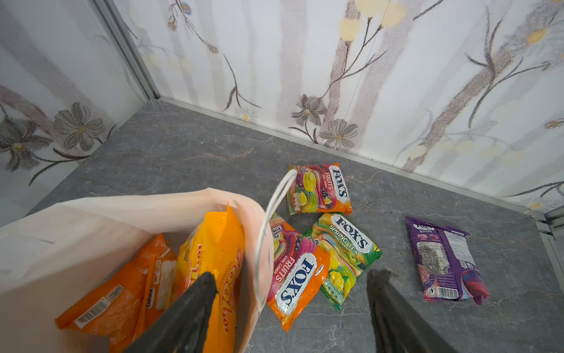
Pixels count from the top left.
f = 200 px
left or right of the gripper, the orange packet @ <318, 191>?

right

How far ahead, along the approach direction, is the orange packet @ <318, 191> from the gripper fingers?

31.7 cm

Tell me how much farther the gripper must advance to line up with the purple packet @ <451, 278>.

19.1 cm

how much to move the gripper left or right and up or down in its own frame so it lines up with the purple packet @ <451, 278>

right 30.8 cm, down 24.8 cm

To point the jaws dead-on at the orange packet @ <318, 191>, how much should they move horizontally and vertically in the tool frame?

right 6.8 cm, down 14.8 cm

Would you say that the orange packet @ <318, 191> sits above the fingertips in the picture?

yes

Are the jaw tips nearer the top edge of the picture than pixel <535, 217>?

no

